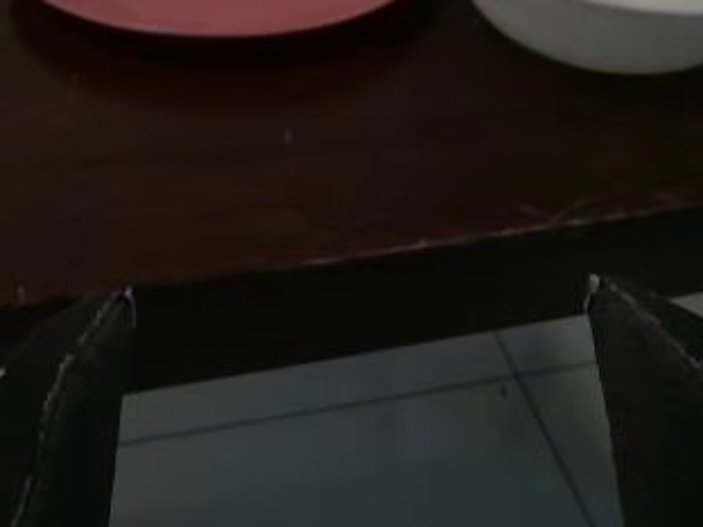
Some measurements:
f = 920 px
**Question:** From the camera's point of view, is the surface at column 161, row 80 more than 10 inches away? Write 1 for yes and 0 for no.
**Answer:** 1

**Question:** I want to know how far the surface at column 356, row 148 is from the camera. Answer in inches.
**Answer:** approximately 12.4 inches

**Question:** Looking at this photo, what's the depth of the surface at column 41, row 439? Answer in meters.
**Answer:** approximately 0.078 meters

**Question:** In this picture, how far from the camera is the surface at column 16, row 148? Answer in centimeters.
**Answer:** approximately 30.2 centimeters

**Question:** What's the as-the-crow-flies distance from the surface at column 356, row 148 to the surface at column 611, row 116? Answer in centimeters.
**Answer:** approximately 9.4 centimeters

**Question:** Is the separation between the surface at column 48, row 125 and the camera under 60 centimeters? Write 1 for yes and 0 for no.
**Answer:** 1

